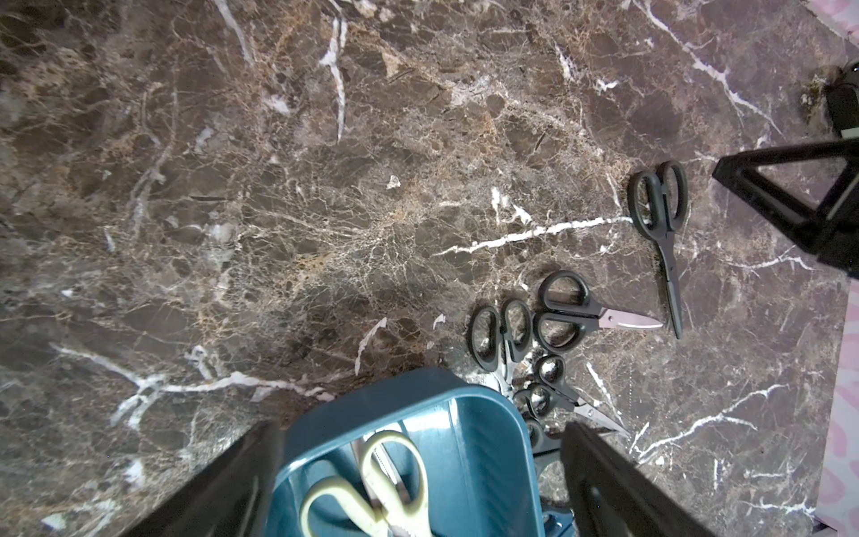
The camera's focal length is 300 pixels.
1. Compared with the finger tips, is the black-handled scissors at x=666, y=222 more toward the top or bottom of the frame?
The black-handled scissors at x=666, y=222 is closer to the top edge than the finger tips.
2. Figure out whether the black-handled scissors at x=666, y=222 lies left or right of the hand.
Looks like right.
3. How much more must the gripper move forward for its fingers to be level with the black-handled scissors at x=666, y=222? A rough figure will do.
Around 22 centimetres forward.
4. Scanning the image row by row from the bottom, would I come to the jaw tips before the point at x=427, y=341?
Yes.
